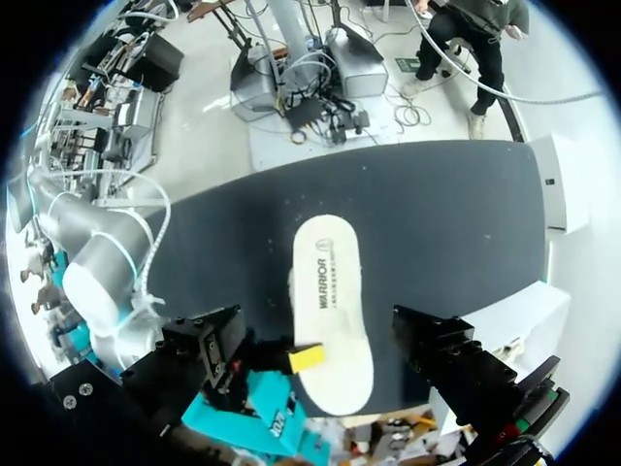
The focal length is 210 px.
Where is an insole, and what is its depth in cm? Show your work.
Position in the image: (330, 292)
Endpoints: (293, 320), (362, 311)
Size in pixels = √((362 - 293)² + (320 - 311)²) = 70 px
Actual size ≈ 7.0 cm
Distance = focal length · actual size / size in pixels = 210 · 7.0 / 70 = 21.0 cm
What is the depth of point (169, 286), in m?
0.457
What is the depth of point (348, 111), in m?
0.915
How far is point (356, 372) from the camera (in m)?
0.193
